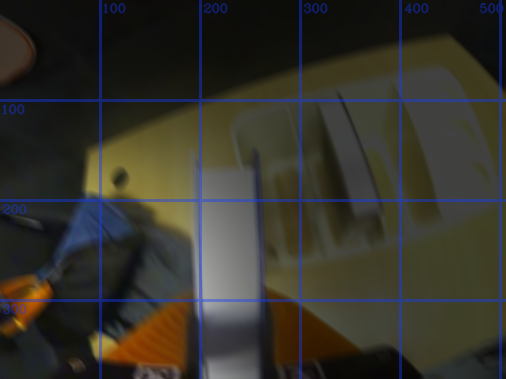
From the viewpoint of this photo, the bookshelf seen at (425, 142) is 12.9 inches away.
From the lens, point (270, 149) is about 19.1 inches away.
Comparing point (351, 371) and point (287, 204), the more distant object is point (287, 204).
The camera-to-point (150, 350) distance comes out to 3.3 inches.
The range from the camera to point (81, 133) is 24.8 inches.
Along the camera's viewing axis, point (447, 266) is 15.6 inches out.
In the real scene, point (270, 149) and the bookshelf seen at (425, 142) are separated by 10.3 inches, point to point.
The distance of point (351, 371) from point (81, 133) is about 30.6 inches.
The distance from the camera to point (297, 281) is 18.7 inches.
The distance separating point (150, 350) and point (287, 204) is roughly 17.9 inches.
